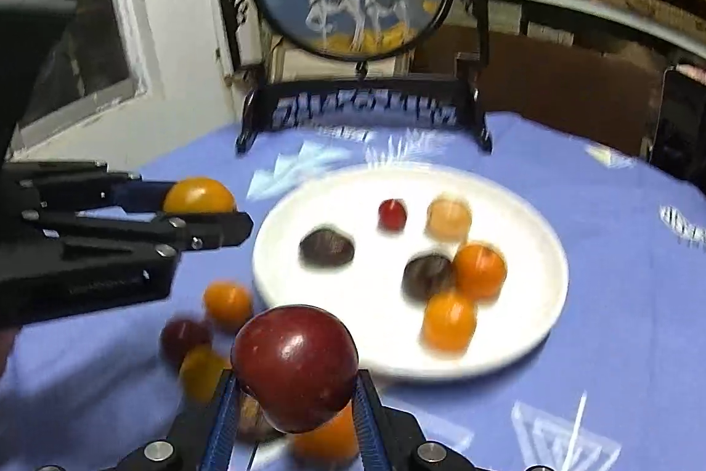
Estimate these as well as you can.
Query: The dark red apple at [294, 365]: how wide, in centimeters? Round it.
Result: Around 3 centimeters across.
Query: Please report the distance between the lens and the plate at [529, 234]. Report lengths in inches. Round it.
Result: The camera is 11 inches from the plate at [529, 234].
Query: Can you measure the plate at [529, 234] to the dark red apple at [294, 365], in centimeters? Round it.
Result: They're about 29 centimeters apart.
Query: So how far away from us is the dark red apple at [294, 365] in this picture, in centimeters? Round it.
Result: Around 10 centimeters.
